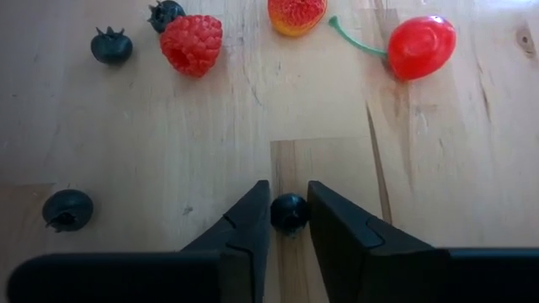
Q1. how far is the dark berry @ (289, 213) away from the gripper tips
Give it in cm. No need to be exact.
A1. Approx. 1 cm.

